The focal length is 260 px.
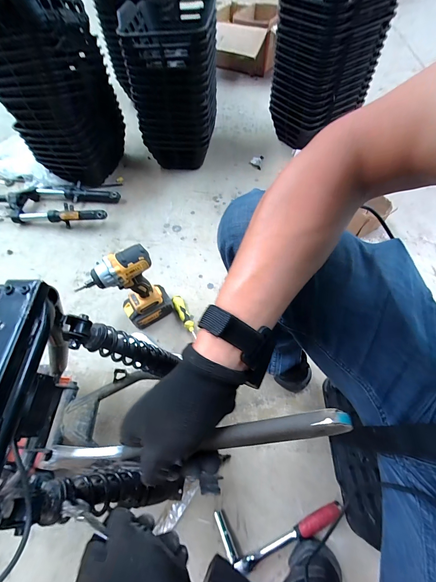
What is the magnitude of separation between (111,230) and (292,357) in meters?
0.753

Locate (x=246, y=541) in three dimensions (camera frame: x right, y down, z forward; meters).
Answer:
(0.055, 0.493, 0.504)

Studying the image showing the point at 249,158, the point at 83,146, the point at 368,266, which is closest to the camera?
the point at 368,266

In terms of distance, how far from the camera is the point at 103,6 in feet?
3.738

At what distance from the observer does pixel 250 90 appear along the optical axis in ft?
4.859

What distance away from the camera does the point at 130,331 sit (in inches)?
29.00

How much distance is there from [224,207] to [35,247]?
0.687 meters

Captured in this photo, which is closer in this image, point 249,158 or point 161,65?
point 161,65

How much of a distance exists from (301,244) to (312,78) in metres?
1.027

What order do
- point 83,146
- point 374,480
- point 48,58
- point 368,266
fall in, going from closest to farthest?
point 368,266, point 374,480, point 48,58, point 83,146

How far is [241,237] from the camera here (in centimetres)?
29.7

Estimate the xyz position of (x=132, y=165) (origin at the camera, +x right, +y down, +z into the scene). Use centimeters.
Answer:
(-39.0, -56.9, 120.1)

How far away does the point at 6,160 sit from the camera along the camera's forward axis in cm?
115.0

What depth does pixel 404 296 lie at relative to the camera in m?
0.305

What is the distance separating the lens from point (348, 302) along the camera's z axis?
11.79 inches

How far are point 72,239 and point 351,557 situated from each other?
1126 mm

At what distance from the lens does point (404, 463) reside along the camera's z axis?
316 mm

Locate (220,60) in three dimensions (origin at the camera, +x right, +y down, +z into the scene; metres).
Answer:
(0.012, -1.301, 1.514)

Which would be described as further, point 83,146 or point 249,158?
point 249,158

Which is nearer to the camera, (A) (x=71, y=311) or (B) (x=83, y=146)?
(A) (x=71, y=311)

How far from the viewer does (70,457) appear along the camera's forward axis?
243mm

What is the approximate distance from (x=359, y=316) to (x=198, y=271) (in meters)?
0.589

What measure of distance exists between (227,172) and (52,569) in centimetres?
122.9
